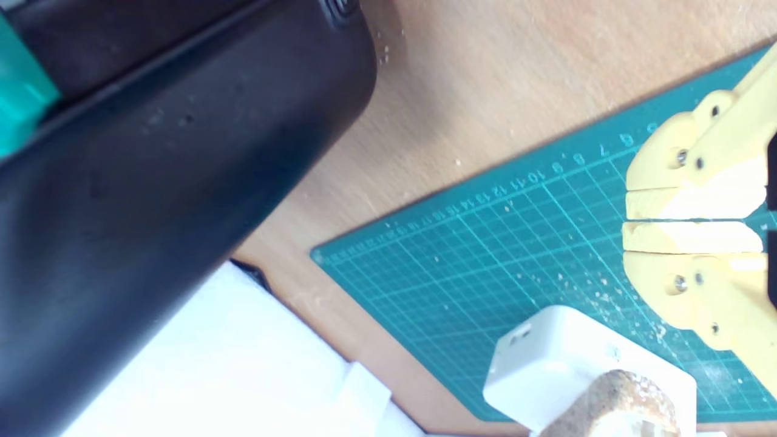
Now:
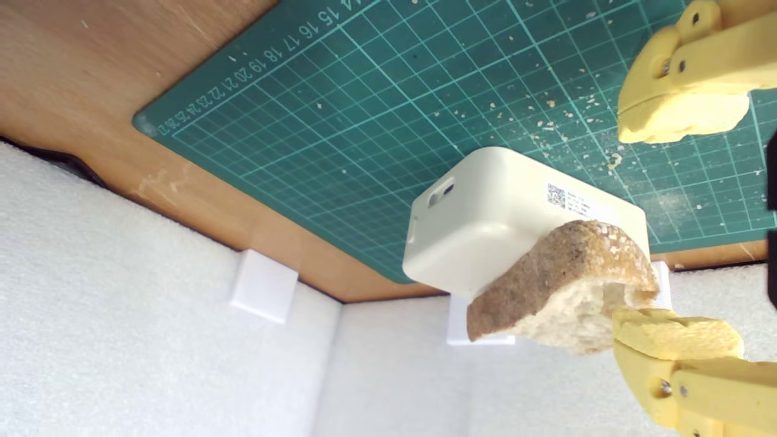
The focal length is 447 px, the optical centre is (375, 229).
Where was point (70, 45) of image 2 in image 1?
[291, 203]
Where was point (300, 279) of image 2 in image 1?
[392, 399]
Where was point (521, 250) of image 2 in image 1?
[579, 389]
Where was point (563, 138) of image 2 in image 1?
[617, 308]
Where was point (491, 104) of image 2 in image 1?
[560, 275]
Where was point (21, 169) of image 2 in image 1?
[224, 272]
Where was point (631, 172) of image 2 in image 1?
[676, 343]
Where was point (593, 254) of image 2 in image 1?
[625, 394]
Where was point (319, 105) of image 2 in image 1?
[436, 259]
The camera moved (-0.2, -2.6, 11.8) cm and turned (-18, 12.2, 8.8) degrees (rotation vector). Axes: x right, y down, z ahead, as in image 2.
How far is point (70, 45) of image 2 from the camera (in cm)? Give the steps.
Same point in image 1: (291, 203)
Lens distortion: small
Corrected for the turn = (291, 203) rotated by (18, -12.2, -8.8) degrees = (161, 71)
Disparity in x = 161 − 70 = 91 px
Pixels from centre = 161 − 375 = -214 px
Depth = (focal length × move right − pixels from centre × move ahead) ÷ disparity = (447 × (-0.2) − (-214) × 11.8) ÷ 91 = (-89.4 − (-2525.2)) ÷ 91 = 2435.8 ÷ 91 = 26.8 cm
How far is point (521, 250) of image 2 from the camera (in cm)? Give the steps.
Same point in image 1: (579, 389)
Lens distortion: small
Corrected for the turn = (579, 389) rotated by (18, -12.2, -8.8) degrees = (475, 215)
Disparity in x = 475 − 521 = -46 px
Pixels from centre = 475 − 375 = 100 px
Depth = (focal length × move right − pixels from centre × move ahead) ÷ disparity = (447 × (-0.2) − 100 × 11.8) ÷ (-46) = (-89.4 − 1180) ÷ (-46) = -1269.4 ÷ (-46) = 27.6 cm
